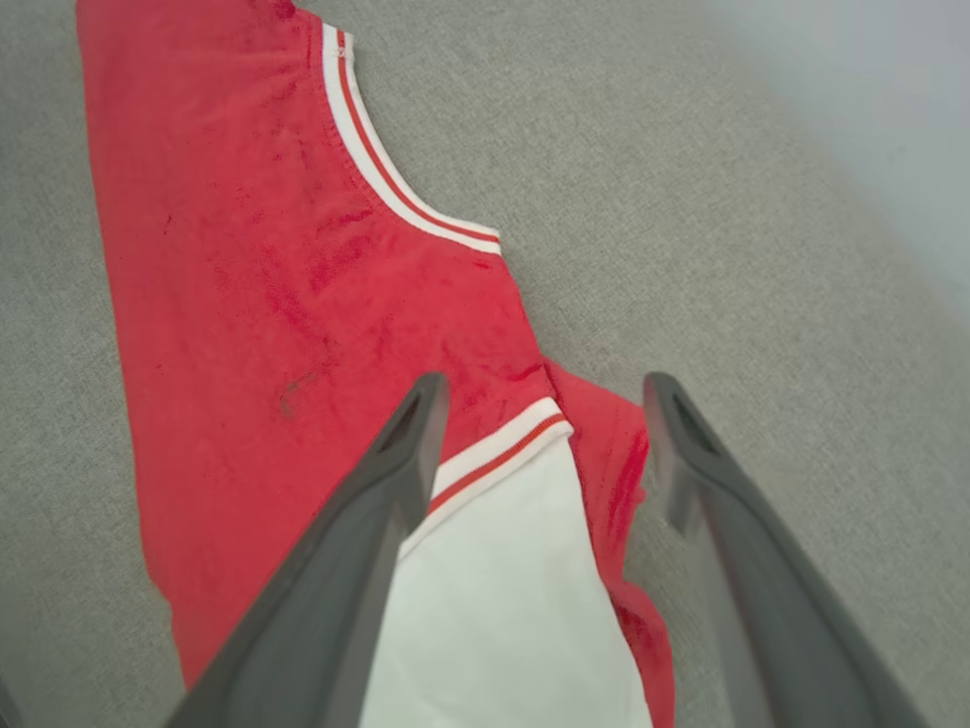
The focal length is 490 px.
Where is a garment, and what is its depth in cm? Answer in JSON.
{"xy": [306, 291], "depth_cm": 22.0}
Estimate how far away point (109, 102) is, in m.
0.227
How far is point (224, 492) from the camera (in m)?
0.205
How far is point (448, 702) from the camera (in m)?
0.189
